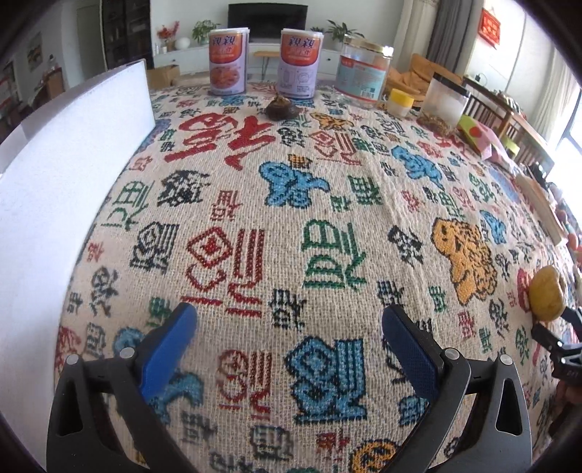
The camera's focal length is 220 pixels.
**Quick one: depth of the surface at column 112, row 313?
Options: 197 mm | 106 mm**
106 mm

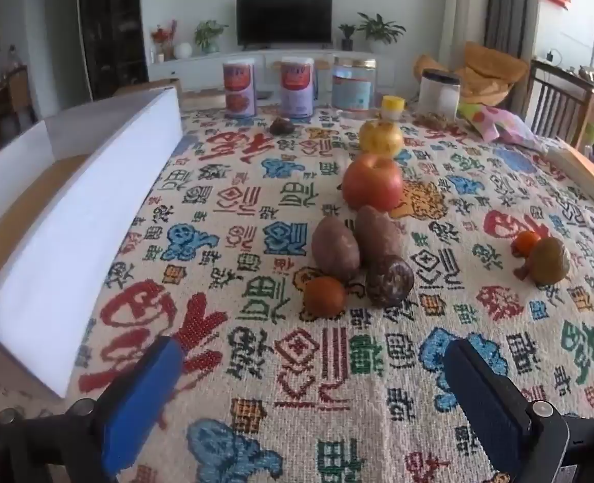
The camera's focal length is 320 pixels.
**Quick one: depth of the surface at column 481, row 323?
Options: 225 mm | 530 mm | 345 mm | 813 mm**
225 mm

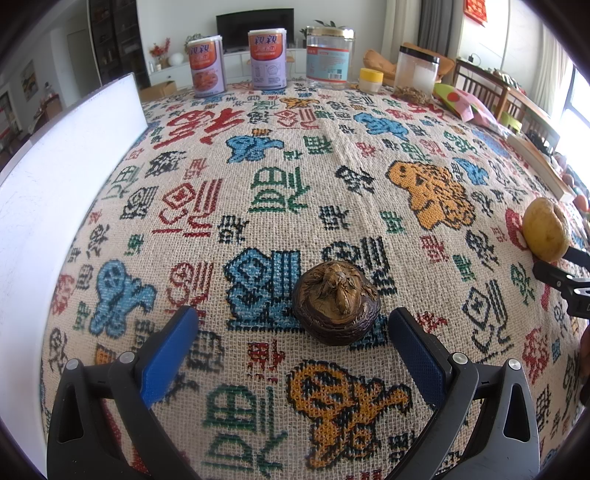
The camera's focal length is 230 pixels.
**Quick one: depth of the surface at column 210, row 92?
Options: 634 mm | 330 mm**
330 mm

